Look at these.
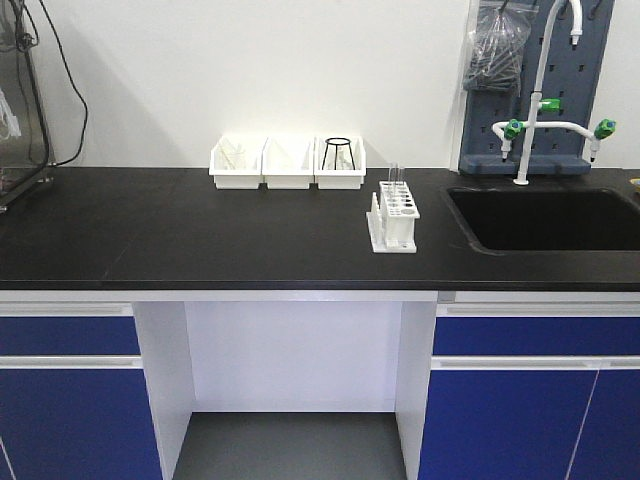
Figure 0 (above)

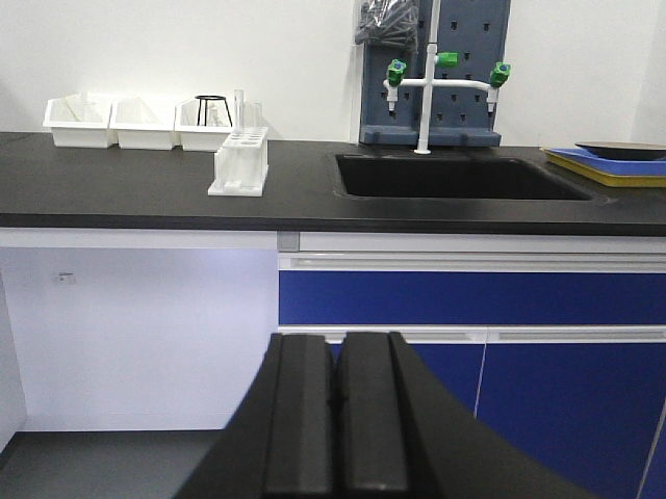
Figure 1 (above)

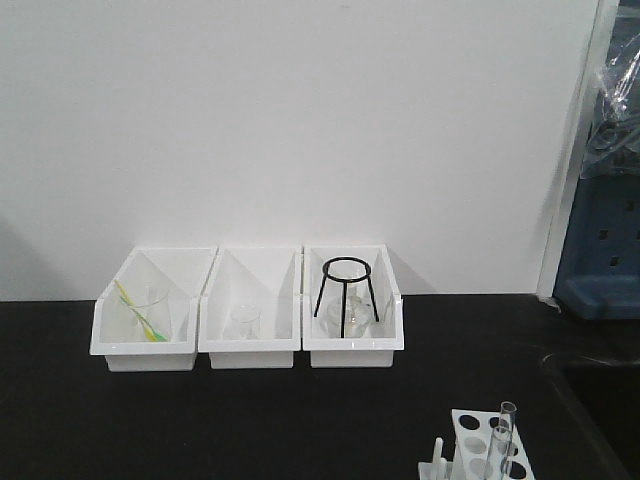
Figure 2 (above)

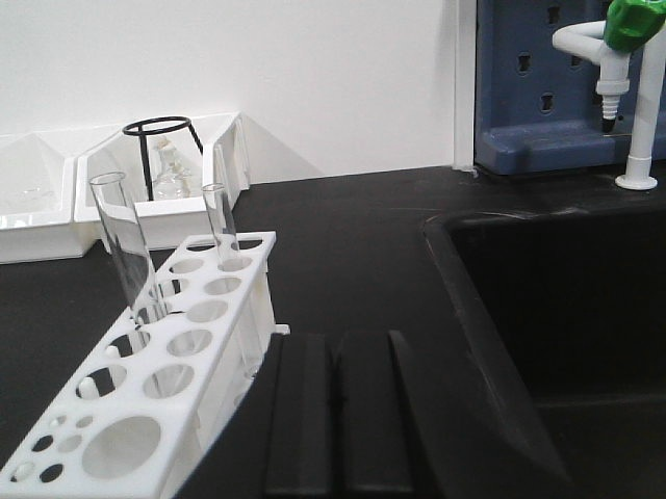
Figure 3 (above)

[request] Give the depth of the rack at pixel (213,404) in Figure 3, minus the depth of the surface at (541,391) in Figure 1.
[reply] -29.0 inches
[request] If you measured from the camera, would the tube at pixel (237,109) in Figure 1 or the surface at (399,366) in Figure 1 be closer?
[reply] the surface at (399,366) in Figure 1
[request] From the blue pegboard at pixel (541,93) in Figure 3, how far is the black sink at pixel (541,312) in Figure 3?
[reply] 11.8 inches
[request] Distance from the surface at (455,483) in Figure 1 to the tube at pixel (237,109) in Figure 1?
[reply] 42.4 inches
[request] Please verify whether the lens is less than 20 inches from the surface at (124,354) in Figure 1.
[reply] no
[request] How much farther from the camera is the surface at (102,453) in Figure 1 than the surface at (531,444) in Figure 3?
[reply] 39.0 inches
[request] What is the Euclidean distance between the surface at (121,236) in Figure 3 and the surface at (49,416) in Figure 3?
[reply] 3.3 inches
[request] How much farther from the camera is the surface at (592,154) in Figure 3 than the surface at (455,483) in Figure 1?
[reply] 23.2 inches
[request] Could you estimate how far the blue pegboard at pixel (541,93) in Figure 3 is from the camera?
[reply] 27.9 inches
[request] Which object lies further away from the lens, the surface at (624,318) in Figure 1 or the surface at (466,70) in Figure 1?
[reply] the surface at (466,70) in Figure 1
